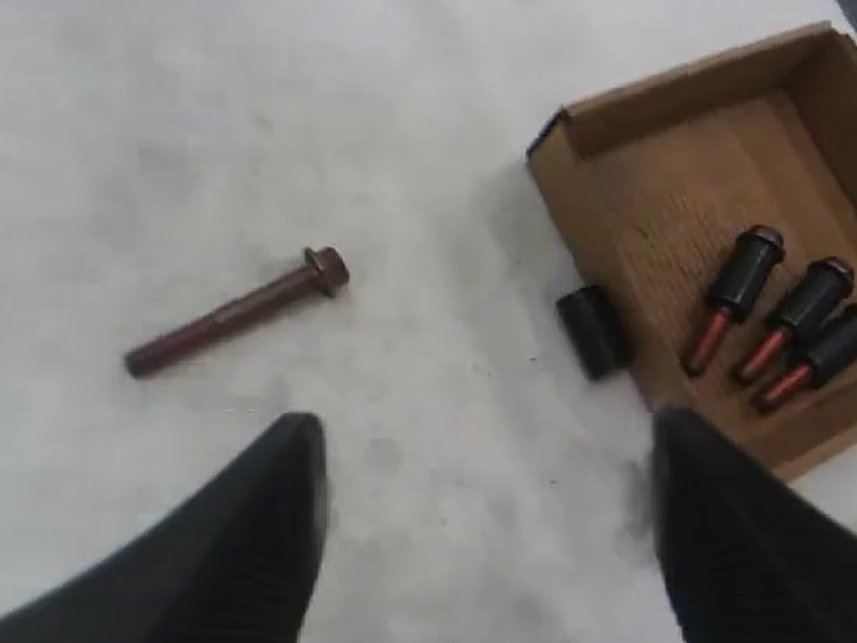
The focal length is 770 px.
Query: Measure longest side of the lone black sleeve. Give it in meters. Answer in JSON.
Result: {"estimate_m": 0.034}
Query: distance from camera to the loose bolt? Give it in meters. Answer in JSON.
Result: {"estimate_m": 0.252}
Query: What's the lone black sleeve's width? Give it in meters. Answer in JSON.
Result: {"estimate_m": 0.021}
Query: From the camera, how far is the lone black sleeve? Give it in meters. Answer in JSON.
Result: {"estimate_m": 0.286}
